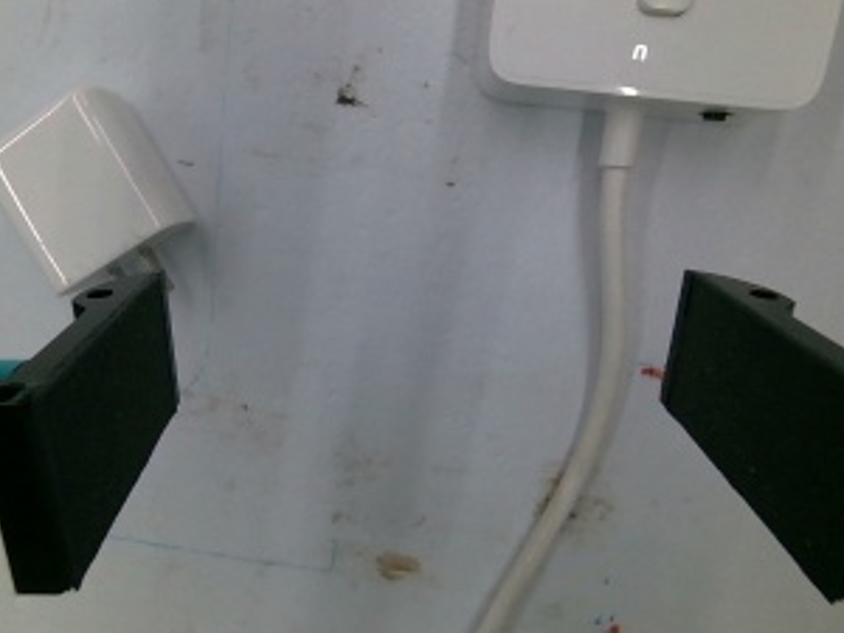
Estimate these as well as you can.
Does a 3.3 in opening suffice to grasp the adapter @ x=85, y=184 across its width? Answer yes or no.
Yes.

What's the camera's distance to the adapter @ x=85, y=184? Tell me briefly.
The camera is separated from the adapter @ x=85, y=184 by 18 cm.

